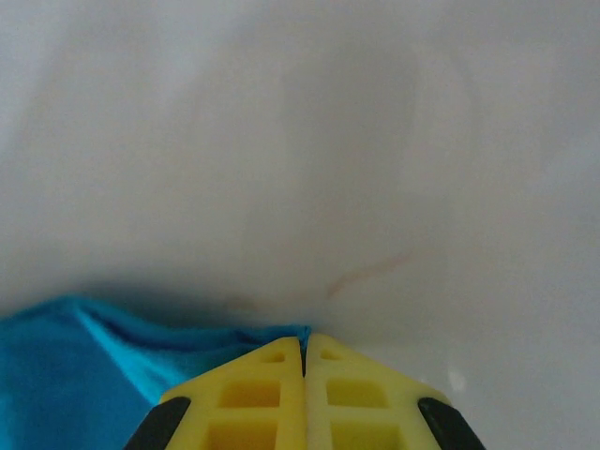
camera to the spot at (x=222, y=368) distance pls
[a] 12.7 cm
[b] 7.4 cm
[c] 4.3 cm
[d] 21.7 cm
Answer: [b]
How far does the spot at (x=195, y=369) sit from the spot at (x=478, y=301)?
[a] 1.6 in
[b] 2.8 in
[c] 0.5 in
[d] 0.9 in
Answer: [b]
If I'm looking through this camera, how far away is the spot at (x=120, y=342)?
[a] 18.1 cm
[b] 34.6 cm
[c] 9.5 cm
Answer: [c]
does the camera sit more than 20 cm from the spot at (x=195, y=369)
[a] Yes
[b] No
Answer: [b]
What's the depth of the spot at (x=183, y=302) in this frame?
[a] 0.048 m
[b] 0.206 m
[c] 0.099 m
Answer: [c]
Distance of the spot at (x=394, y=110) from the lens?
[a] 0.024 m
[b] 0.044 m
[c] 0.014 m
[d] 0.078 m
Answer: [d]
